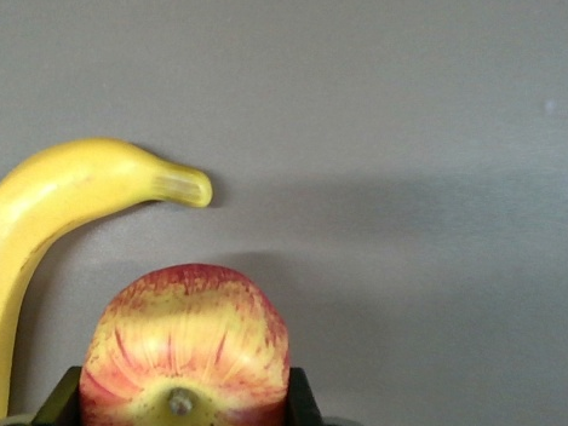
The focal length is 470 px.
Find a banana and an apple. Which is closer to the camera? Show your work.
Banana: at (69, 185), depth ≈ 20.1 cm
Apple: at (184, 380), depth ≈ 12.9 cm
Compare the depths: 12.9 < 20.1
Closer to the camera: apple
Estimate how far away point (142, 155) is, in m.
0.208
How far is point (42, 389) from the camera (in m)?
0.240
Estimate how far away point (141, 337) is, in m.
0.131
